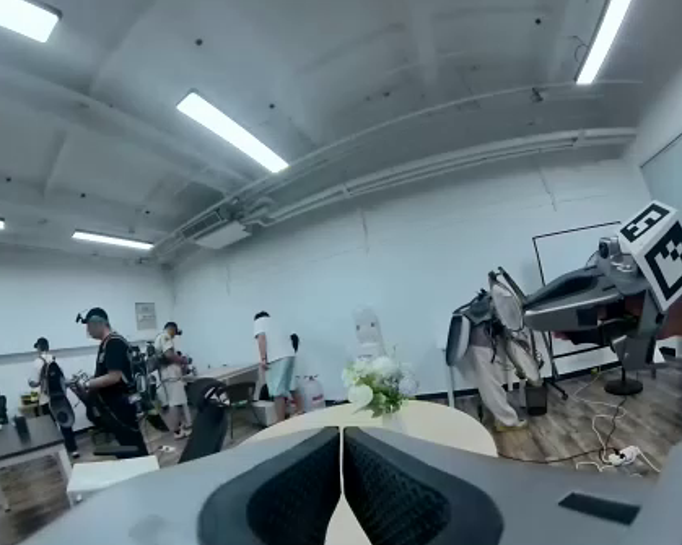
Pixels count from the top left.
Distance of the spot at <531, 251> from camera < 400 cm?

Yes.

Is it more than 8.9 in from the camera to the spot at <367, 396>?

Yes.

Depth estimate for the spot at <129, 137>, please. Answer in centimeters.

Maybe 183.3 cm.

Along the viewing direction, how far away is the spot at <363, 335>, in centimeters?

It's about 284.7 cm away.

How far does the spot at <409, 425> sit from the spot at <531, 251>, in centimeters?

That's roughly 269.1 cm.

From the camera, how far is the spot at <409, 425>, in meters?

The camera is 0.818 m from the spot at <409, 425>.

